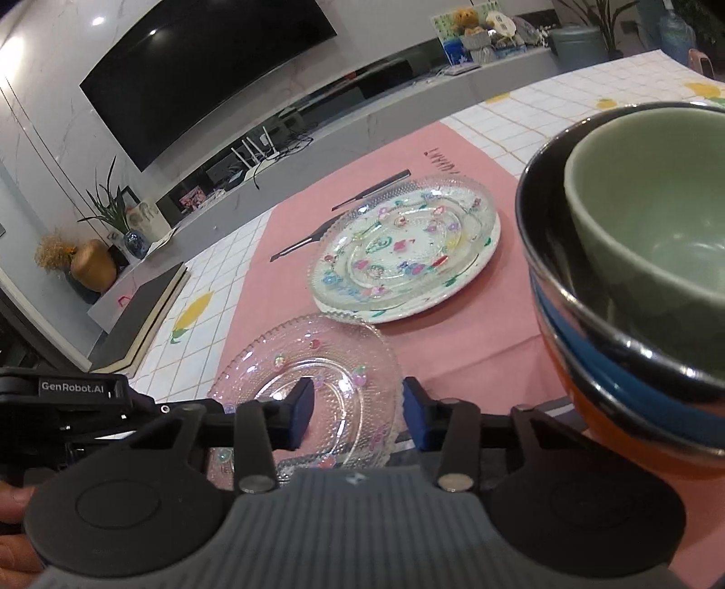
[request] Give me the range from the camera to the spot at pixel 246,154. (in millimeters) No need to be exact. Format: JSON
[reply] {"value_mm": 1524}
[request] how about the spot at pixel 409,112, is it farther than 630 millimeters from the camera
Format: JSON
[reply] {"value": true}
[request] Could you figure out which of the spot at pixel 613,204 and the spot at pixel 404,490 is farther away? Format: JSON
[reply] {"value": "spot at pixel 613,204"}
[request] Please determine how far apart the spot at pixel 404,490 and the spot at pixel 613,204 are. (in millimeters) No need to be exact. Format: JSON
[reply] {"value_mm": 111}
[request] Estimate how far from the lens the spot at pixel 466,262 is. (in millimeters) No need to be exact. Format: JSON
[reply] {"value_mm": 201}
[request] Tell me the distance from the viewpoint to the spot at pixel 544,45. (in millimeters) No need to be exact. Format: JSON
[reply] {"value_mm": 1071}
